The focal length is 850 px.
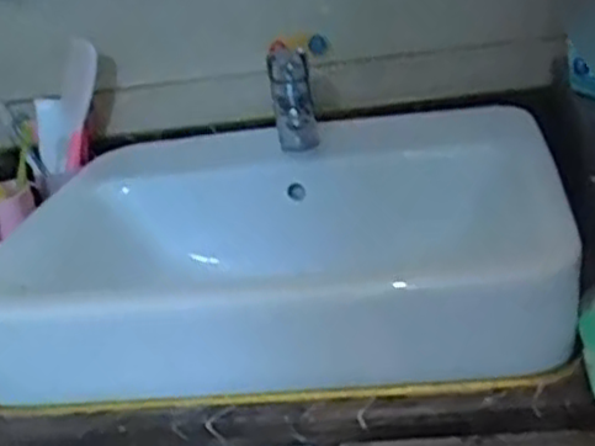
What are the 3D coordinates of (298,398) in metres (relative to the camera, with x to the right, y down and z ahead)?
(0.001, 0.142, 0.687)

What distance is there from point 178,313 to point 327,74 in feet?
1.541

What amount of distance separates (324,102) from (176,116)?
0.293m

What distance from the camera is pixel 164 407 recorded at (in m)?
0.707

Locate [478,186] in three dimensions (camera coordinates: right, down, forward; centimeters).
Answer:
(16.6, -3.3, 77.2)

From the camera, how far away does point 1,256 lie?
89.7 centimetres

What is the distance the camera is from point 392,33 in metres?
1.338

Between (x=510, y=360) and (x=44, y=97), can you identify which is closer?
(x=510, y=360)

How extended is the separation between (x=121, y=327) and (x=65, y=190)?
290mm

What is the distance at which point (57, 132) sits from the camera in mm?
1123

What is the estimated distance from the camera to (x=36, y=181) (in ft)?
3.635

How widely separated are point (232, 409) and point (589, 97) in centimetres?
46.5

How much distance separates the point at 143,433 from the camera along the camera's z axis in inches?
27.29

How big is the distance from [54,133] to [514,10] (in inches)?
24.03

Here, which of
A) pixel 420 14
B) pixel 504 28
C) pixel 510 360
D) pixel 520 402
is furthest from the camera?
pixel 420 14

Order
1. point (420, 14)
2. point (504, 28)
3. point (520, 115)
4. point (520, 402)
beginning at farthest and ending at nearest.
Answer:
point (420, 14) → point (504, 28) → point (520, 115) → point (520, 402)

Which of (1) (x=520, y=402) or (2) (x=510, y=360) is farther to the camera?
(2) (x=510, y=360)

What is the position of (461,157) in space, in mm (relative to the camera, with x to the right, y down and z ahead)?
(152, -61, 783)

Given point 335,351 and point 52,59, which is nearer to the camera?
point 335,351

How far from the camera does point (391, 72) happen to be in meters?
1.063

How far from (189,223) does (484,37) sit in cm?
48.1

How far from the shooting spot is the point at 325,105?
114.2 cm

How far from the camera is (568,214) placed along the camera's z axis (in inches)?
27.78
